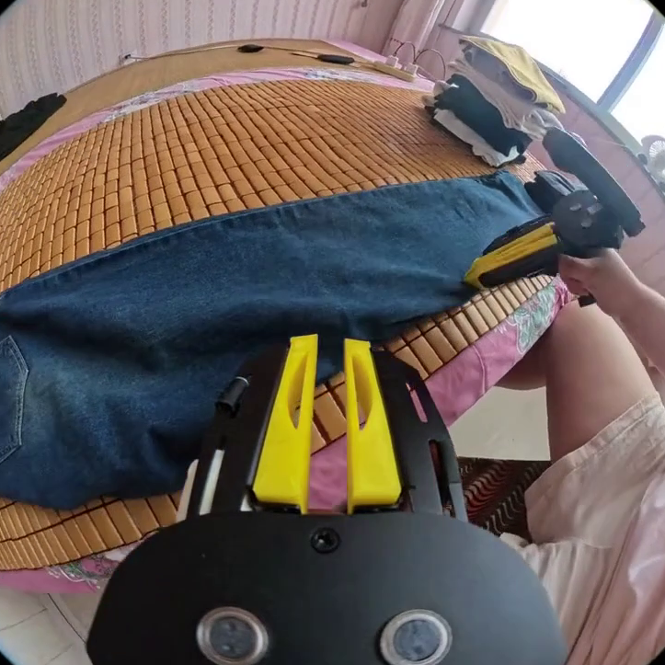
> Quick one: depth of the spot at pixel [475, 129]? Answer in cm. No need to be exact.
52 cm
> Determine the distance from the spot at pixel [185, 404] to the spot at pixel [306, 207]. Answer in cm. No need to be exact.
27 cm
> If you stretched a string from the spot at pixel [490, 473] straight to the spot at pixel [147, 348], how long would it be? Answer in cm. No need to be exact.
60 cm
